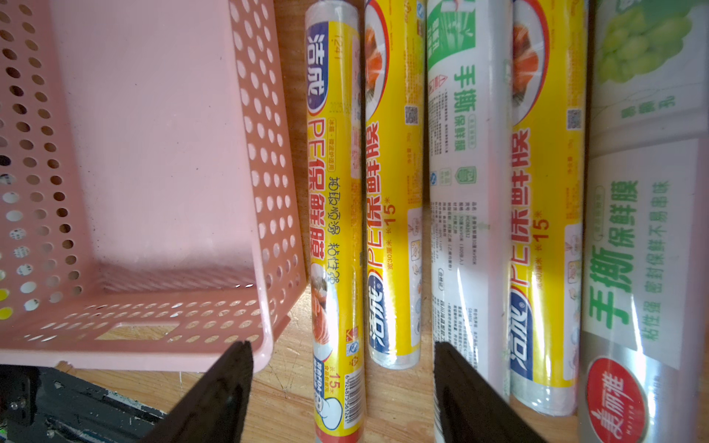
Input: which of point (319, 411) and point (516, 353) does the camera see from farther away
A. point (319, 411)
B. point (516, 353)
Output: A
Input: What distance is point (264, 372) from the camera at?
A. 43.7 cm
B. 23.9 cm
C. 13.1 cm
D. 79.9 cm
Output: B
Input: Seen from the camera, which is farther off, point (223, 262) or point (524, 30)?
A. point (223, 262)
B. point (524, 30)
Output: A
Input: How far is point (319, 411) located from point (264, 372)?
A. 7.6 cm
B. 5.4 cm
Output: A
